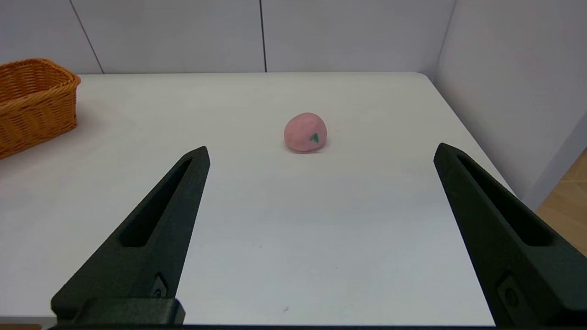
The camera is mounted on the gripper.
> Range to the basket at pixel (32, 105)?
42.5 centimetres
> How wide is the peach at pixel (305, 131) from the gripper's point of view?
6.2 centimetres
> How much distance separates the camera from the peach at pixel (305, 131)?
40.9 centimetres
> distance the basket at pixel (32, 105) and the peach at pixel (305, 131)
39.7 centimetres
